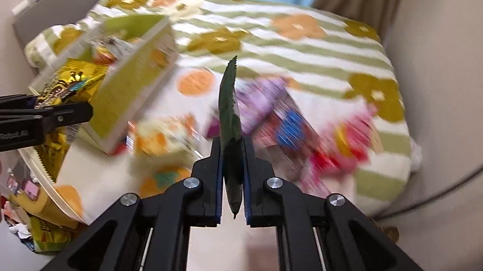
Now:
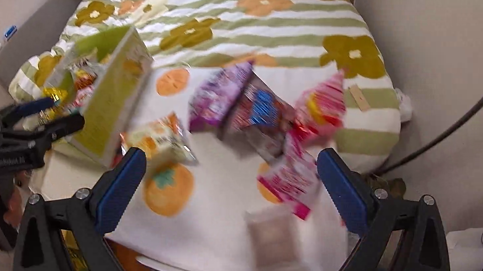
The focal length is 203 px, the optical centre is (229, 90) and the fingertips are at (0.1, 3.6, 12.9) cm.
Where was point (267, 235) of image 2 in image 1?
[266, 261]
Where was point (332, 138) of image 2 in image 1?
[351, 173]
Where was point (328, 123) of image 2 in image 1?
[353, 156]
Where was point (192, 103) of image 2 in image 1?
[216, 108]
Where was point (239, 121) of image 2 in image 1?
[263, 136]
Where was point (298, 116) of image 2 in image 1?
[321, 145]
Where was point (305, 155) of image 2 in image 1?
[320, 185]
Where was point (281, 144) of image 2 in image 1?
[300, 169]
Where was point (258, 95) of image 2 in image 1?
[288, 115]
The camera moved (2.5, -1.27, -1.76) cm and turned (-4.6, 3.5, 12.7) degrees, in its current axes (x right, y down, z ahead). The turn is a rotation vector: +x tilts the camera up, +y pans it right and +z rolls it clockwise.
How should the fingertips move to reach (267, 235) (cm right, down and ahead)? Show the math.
In image 1: (266, 261)
Lens distortion: too large to triangulate
Depth by eye ≈ 20.8 cm
Right of the camera ≈ 4.9 cm
Down from the camera ≈ 18.7 cm
From the fingertips = (right, down, depth) - fingertips = (4.9, 18.7, 20.8) - (0.1, 3.6, 12.9) = (4.8, 15.1, 7.9) cm
If I closed now, would that point be between the fingertips? no
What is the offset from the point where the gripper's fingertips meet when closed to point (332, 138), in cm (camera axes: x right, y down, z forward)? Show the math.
In image 1: (351, 173)
Lens distortion: too large to triangulate
Depth by eye ≈ 26.2 cm
Right of the camera ≈ 14.9 cm
Down from the camera ≈ 7.0 cm
From the fingertips = (right, down, depth) - fingertips = (14.9, 7.0, 26.2) - (0.1, 3.6, 12.9) = (14.8, 3.4, 13.3) cm
If I closed now, would that point be between the fingertips? no
